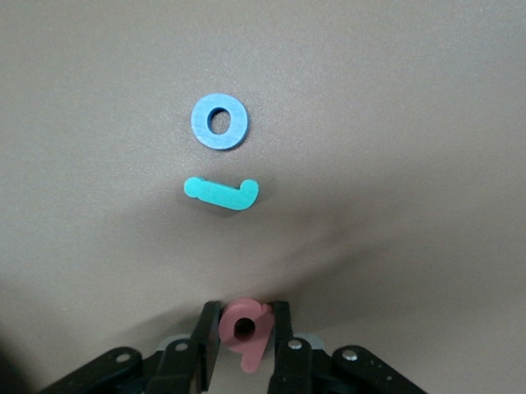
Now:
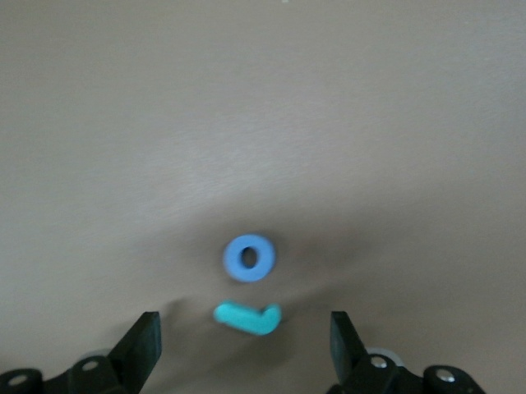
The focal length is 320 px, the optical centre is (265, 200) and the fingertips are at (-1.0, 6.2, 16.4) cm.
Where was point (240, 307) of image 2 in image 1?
[212, 182]
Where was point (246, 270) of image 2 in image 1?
[215, 136]
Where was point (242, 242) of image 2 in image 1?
[208, 102]
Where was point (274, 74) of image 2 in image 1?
out of view
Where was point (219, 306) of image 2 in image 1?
[188, 180]
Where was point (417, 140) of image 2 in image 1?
out of view
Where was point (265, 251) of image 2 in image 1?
[236, 112]
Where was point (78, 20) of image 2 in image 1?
out of view
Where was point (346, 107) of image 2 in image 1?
out of view
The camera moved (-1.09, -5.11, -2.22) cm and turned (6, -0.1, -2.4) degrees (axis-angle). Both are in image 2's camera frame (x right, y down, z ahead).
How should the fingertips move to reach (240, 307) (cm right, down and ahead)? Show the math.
Match in image 1: (212, 182)
Lens distortion: small
Corrected for the turn = (212, 182) rotated by (-6, 0.1, 2.4) degrees = (213, 213)
Parallax in y = 213 - 307 = -94 px
Pixels from centre = 213 - 200 = 13 px
Depth = (focal length * move down - pixels from centre * move ahead) / parallax = (320 * (-5.11) - 13 * (-2.22)) / (-94) = (-1635.2 - (-28.86)) / (-94) = -1606.34 / (-94) = 17.1 cm
Right of the camera = (x - centre x) * depth / focal length = (240 - 265) * 17.1 / 320 = -1.3 cm
Down from the camera = (y - centre y) * depth / focal length = (307 - 200) * 17.1 / 320 = 5.7 cm
Offset = (right, down, depth) - fingertips = (-1.3, 5.7, 17.1) - (-1.0, 6.2, 16.4) = (-0.3, -0.5, 0.7) cm
Would the fingertips close on that exact spot? maybe
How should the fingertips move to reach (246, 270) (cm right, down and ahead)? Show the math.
Match in image 1: (215, 136)
Lens distortion: small
Corrected for the turn = (215, 136) rotated by (-6, 0.1, 2.4) degrees = (218, 168)
Parallax in y = 168 - 270 = -102 px
Pixels from centre = 168 - 200 = -32 px
Depth = (focal length * move down - pixels from centre * move ahead) / parallax = (320 * (-5.11) - (-32) * (-2.22)) / (-102) = (-1635.2 - 71.04) / (-102) = -1706.24 / (-102) = 16.7 cm
Right of the camera = (x - centre x) * depth / focal length = (246 - 265) * 16.7 / 320 = -1.0 cm
Down from the camera = (y - centre y) * depth / focal length = (270 - 200) * 16.7 / 320 = 3.7 cm
Offset = (right, down, depth) - fingertips = (-1.0, 3.7, 16.7) - (-1.0, 6.2, 16.4) = (0.0, -2.5, 0.3) cm
Would the fingertips close on that exact spot? no
